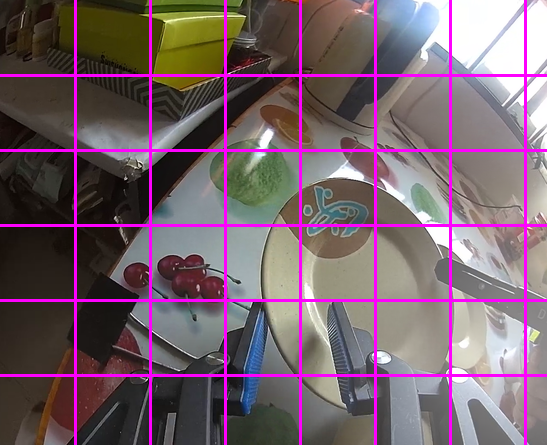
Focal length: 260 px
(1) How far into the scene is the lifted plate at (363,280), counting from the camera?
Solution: About 15.4 centimeters.
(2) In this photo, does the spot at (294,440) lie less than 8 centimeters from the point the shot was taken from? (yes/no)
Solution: no
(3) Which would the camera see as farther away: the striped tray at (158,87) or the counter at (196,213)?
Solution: The striped tray is farther.
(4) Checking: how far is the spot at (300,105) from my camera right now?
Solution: It's 35.7 centimeters away.
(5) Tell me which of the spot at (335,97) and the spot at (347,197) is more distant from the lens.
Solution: The spot at (335,97) is further.
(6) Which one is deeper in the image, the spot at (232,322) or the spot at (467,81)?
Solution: The farther one is the spot at (467,81).
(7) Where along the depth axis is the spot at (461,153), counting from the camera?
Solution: 53.1 centimeters or so.
